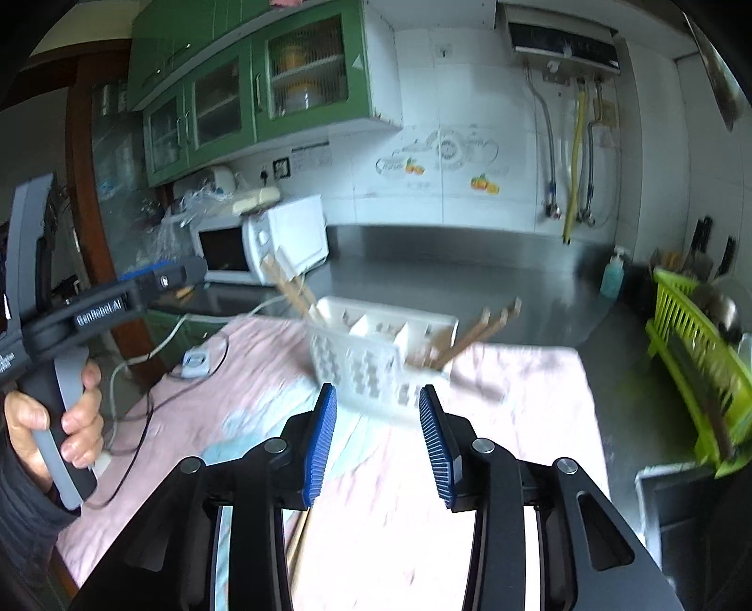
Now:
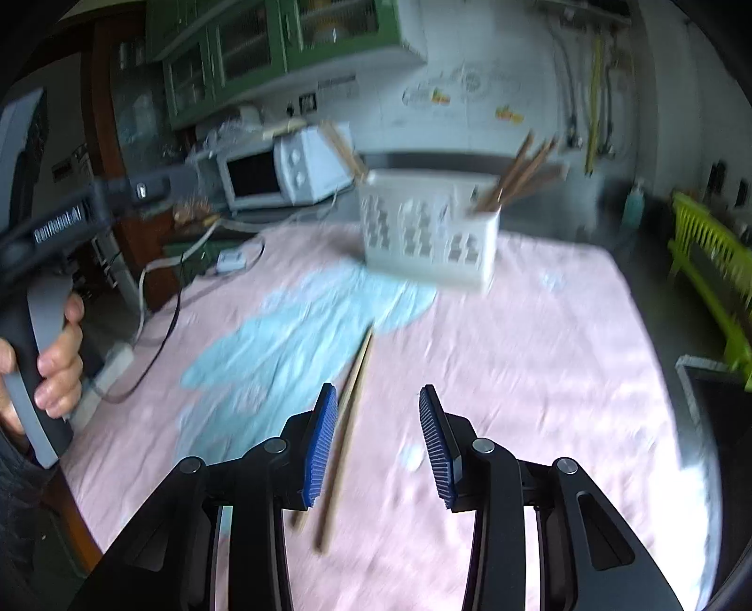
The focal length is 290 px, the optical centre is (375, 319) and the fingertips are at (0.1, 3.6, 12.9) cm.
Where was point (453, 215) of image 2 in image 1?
[400, 367]
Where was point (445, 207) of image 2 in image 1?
[392, 360]
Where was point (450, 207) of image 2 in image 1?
[397, 361]
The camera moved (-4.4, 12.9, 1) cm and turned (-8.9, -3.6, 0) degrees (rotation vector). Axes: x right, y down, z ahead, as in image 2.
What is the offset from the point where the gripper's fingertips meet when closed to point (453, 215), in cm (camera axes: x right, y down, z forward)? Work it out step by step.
Match in image 1: (400, 367)
Lens distortion: too large to triangulate
Depth by eye ≈ 32.1 cm
Right of the camera ≈ 9.3 cm
Down from the camera ≈ -12.5 cm
Offset = (right, down, depth) - fingertips = (9.3, -12.5, 32.1) - (0.1, 3.6, 12.9) = (9.2, -16.1, 19.2) cm
Would closing now pinch that exact spot? no
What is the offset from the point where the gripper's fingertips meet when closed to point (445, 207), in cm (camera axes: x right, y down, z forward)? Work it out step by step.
Match in image 1: (392, 360)
Lens distortion: too large to triangulate
Depth by eye ≈ 31.9 cm
Right of the camera ≈ 8.3 cm
Down from the camera ≈ -13.3 cm
Offset = (right, down, depth) - fingertips = (8.3, -13.3, 31.9) - (0.1, 3.6, 12.9) = (8.2, -16.9, 19.0) cm
Would closing now pinch that exact spot? no
